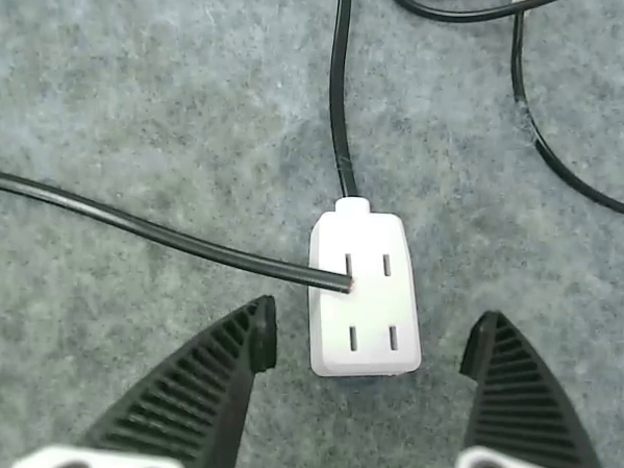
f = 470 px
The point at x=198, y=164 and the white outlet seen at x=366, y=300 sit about 7.2 centimeters from each other.
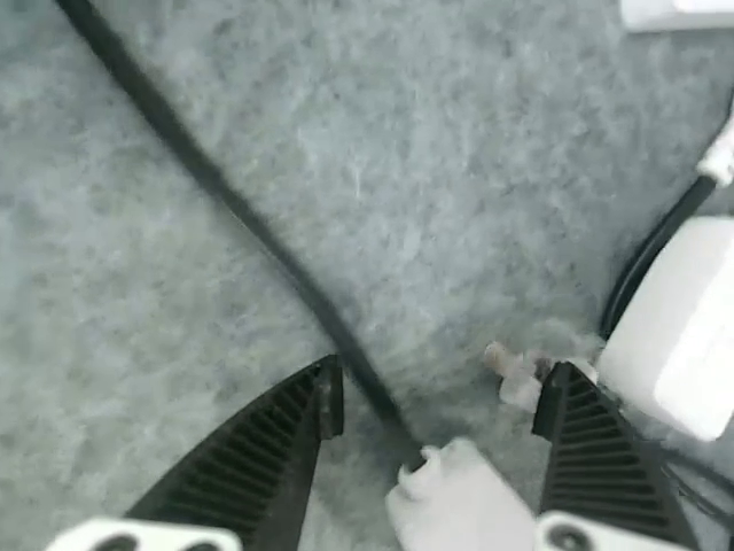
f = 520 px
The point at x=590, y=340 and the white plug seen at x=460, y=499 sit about 5.6 centimeters from each other.
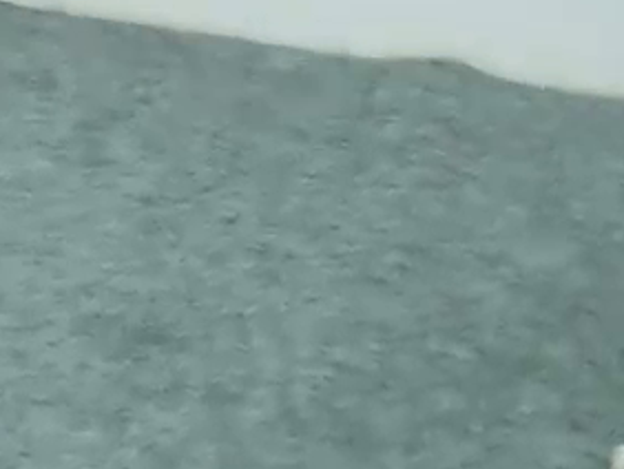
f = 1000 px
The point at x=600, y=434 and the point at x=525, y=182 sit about 13.0 centimeters from each other.
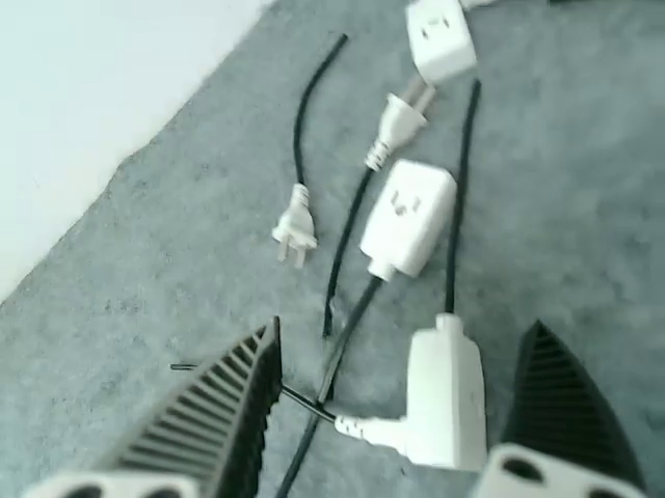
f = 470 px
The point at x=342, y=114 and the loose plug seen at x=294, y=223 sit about 8.6 centimeters from each other.
